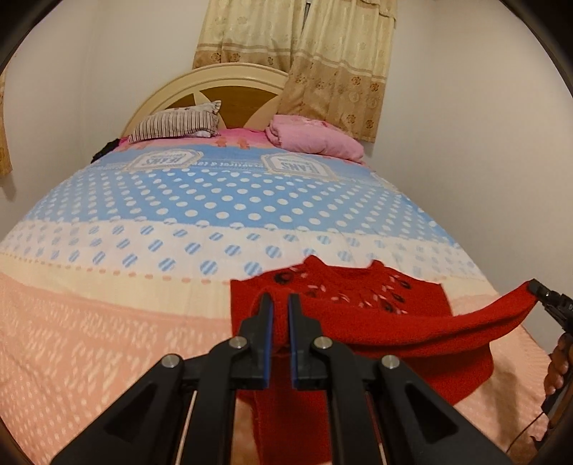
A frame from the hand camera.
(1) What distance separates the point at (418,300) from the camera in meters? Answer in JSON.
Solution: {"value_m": 0.352}
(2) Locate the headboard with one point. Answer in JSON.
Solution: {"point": [215, 77]}
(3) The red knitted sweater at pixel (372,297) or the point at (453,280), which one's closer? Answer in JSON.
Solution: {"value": "red knitted sweater at pixel (372,297)"}
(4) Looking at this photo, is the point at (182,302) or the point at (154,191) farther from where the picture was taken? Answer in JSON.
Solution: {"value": "point at (154,191)"}
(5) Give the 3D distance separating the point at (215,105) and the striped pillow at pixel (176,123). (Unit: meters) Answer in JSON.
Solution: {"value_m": 0.353}
